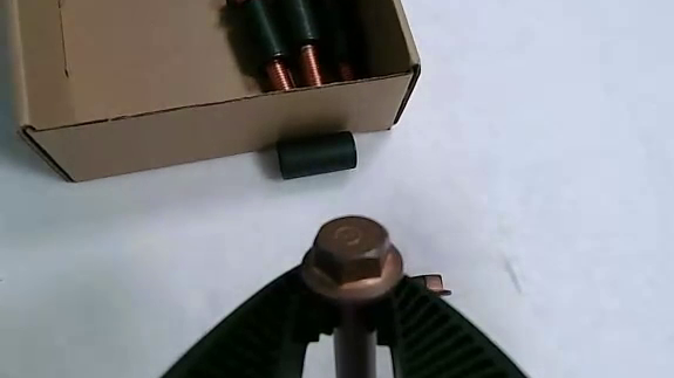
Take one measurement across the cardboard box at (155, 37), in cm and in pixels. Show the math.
Actual span ≈ 19.1 cm
Endpoints: (13, 50), (403, 15)
Span in pixels = √((403 - 13)² + (50 - 15)²) = 392 px
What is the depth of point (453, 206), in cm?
30.1
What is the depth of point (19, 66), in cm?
24.8
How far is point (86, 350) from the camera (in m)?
0.252
